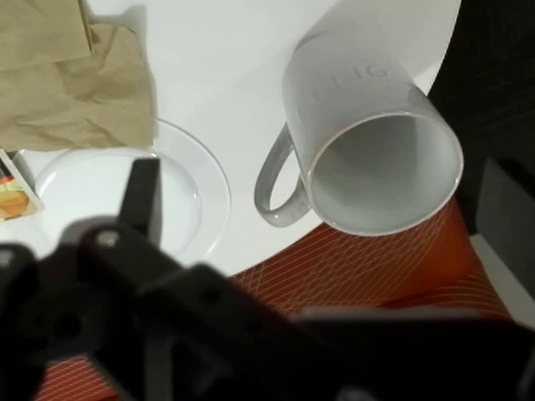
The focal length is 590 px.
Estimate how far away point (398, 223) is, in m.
0.344
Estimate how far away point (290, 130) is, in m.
0.376
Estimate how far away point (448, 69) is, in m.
1.273
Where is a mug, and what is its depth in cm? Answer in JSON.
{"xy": [369, 136], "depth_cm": 40.2}
